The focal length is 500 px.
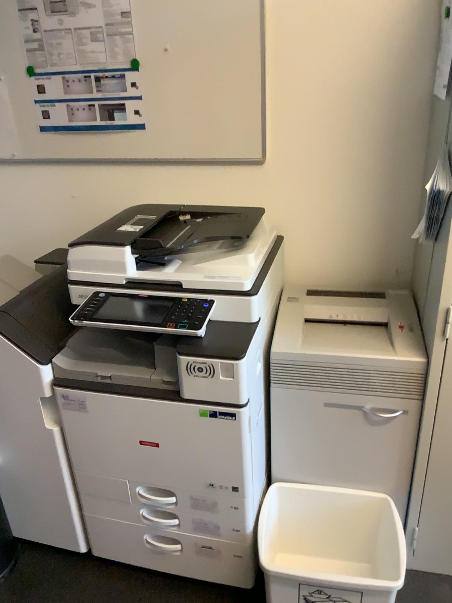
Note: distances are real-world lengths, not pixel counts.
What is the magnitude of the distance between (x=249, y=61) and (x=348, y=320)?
34.6 inches

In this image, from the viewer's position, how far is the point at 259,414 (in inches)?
62.6

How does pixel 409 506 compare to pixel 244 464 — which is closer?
pixel 244 464

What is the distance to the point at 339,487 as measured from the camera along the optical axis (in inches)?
64.2

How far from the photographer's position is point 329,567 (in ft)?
5.28

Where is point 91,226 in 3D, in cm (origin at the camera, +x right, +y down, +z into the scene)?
(-52, -27, 196)

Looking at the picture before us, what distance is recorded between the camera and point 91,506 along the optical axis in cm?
165

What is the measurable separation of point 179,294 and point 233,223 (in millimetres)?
457

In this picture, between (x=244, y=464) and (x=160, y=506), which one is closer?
(x=244, y=464)

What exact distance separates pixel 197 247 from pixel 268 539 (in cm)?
100

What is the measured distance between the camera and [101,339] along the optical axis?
60.6 inches

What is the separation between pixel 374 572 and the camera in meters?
1.67

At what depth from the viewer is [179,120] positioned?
1.71m

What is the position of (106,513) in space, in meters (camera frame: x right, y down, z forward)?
(-0.39, 0.72, 1.65)

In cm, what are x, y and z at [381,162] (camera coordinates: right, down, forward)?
(51, -44, 164)

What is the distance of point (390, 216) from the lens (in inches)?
67.4

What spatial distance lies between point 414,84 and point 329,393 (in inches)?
38.3

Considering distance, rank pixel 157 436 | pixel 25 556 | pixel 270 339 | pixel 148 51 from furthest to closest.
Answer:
pixel 25 556 > pixel 148 51 > pixel 270 339 > pixel 157 436

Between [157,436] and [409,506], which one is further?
[409,506]

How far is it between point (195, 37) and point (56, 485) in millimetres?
1518

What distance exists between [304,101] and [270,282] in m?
0.61

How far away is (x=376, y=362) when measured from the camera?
1.41m

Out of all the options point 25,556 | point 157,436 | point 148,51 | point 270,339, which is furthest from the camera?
point 25,556
